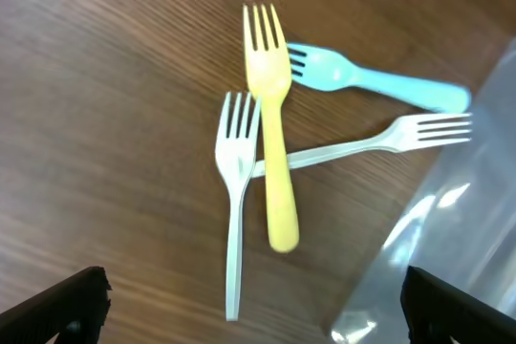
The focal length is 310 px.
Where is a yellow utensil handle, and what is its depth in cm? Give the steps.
Location: (282, 221)
Edges: (270, 105), (285, 251)
Apparent size = √((285 - 270)² + (251 - 105)²) = 147 px
Actual size ≈ 10.2 cm
Depth = focal length × actual size / apparent size = 310 × 10.2 / 147 = 21.5 cm
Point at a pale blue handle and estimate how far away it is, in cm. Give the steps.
Location: (441, 96)
Edges: (409, 102), (413, 77)
Apparent size = √((413 - 409)² + (102 - 77)²) = 25 px
Actual size ≈ 1.7 cm
Depth = focal length × actual size / apparent size = 310 × 1.7 / 25 = 21.1 cm
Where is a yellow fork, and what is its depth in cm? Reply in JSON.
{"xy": [268, 61], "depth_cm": 17.6}
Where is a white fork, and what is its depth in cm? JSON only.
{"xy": [405, 137], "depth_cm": 22.6}
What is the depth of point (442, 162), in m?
0.246
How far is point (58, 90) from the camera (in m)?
0.171
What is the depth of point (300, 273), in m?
0.239
